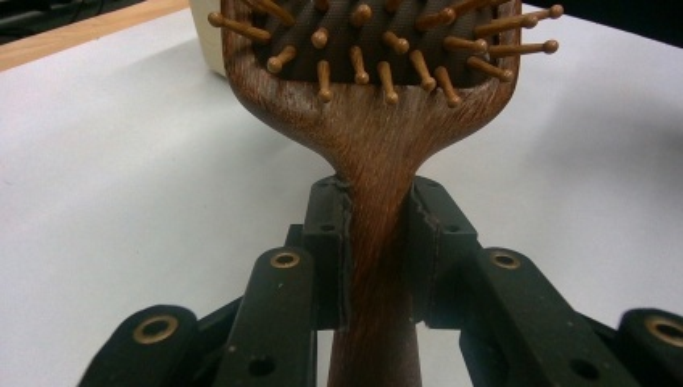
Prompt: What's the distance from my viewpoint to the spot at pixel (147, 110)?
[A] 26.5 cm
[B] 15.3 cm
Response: A

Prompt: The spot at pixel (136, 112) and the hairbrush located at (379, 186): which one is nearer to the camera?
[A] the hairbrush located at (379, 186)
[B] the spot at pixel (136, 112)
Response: A

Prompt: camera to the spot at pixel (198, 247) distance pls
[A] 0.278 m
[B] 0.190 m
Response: B

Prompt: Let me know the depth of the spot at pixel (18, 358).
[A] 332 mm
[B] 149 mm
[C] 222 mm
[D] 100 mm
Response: B

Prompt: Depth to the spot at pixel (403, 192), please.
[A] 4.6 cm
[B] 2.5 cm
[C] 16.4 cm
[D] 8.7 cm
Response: D

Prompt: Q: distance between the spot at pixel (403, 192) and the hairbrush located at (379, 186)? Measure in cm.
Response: 0.7 cm.

